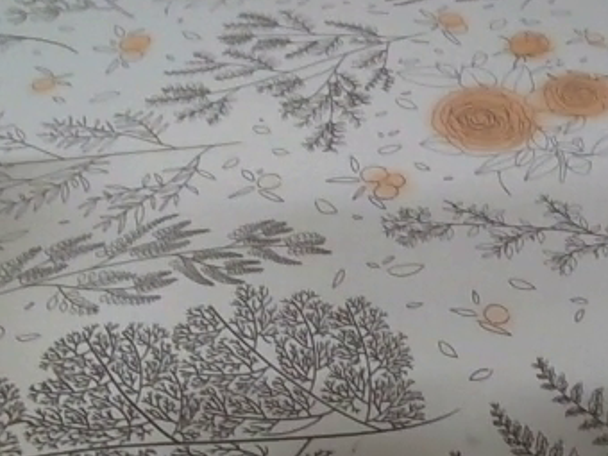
Comparing how far pixel column 172, row 38 and pixel column 224, row 160 are from the camera, the nearer is pixel column 224, row 160.
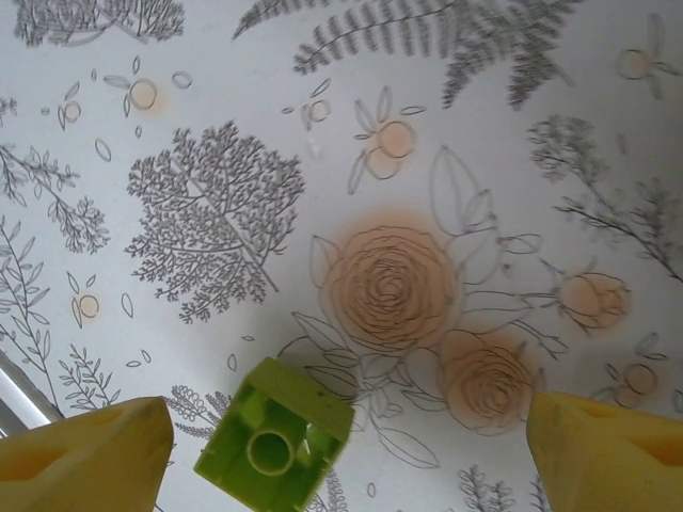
Comparing how far pixel column 90, row 136 and pixel column 296, row 445 are from the camera, the nearer is pixel column 296, row 445.
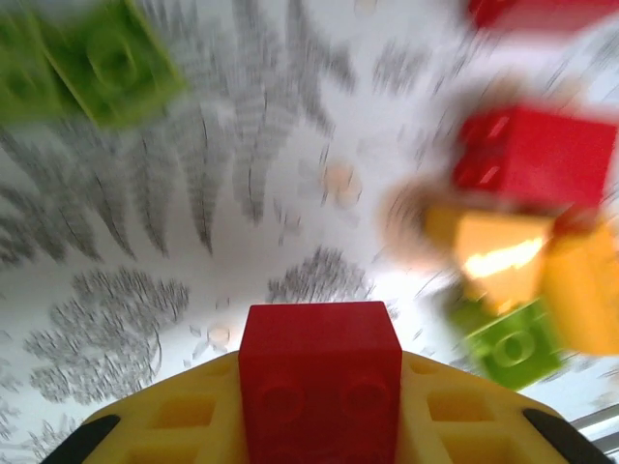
Comparing how far pixel column 55, row 109 and pixel column 228, row 373 are from the camera, the nearer is pixel column 228, row 373.
